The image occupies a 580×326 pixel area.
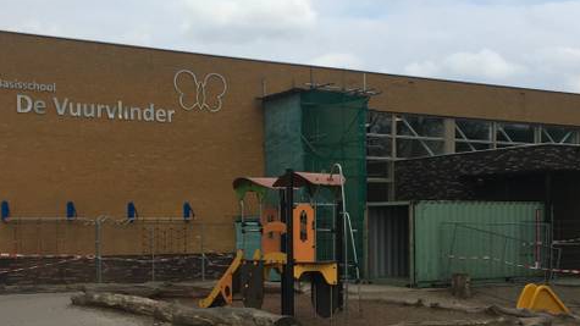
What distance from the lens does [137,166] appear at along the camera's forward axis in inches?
978

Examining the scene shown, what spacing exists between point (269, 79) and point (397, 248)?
725 cm

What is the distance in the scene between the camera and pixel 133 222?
2449cm

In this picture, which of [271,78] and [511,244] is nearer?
[511,244]

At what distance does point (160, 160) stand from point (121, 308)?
10.2m

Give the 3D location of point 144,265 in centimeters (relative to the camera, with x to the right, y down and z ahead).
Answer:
(-443, 314, 2438)

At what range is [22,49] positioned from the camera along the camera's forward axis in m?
23.5

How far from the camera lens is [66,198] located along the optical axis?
23.7 metres

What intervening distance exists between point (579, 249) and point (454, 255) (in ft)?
13.4

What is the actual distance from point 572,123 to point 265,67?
48.3 feet

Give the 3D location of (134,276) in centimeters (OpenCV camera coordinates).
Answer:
(-470, 345, 2421)

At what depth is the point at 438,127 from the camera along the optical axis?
3036 cm

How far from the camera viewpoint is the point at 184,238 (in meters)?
25.2

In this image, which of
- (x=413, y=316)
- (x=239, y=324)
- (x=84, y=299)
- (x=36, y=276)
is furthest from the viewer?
(x=36, y=276)

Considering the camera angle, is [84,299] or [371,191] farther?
[371,191]

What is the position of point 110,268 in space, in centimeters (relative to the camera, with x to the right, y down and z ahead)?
(-534, 313, 2380)

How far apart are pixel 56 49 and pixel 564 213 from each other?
16161mm

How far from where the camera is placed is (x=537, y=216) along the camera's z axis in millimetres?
23773

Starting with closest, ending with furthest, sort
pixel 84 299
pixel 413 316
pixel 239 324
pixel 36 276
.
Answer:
pixel 239 324 → pixel 413 316 → pixel 84 299 → pixel 36 276

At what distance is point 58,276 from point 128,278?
2.07 metres

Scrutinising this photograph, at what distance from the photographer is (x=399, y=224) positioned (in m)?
25.4

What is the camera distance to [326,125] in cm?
2573

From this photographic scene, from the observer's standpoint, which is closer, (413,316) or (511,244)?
(413,316)
